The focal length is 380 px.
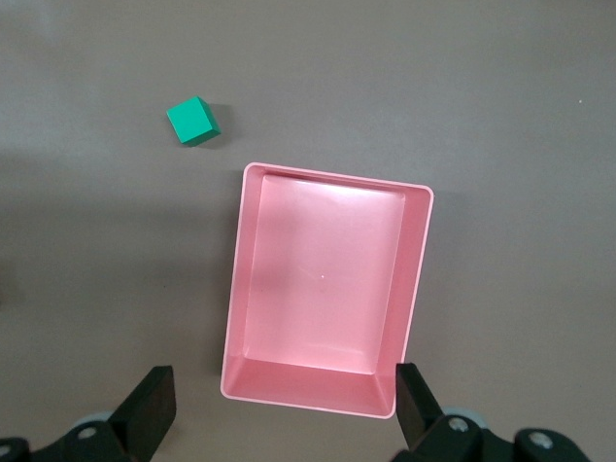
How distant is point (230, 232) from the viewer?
587mm

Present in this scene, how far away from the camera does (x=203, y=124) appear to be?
51.9 centimetres

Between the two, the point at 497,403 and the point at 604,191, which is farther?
the point at 497,403

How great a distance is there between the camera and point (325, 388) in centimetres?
55.9

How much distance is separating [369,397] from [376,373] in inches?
2.49

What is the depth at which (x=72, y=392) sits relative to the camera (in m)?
0.626

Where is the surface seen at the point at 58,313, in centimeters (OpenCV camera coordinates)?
(-40.7, 13.5, 60.9)

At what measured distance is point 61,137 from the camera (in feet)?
1.884

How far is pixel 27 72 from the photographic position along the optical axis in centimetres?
56.3

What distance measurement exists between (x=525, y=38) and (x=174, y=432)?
83.0 centimetres

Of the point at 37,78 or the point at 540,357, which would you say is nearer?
the point at 37,78

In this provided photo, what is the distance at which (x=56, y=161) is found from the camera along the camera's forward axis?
57.9cm

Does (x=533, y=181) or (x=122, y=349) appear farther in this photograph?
(x=122, y=349)

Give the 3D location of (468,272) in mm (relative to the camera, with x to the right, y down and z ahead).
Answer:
(252, 66, 586)

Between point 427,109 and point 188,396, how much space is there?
0.595 meters

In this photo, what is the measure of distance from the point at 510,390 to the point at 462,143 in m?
0.409

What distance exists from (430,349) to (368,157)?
1.061 ft

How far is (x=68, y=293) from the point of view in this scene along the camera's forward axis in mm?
605

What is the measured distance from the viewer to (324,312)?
0.599m

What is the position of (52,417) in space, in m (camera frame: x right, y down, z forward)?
(-0.432, 0.317, 0.632)

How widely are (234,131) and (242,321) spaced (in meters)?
0.288
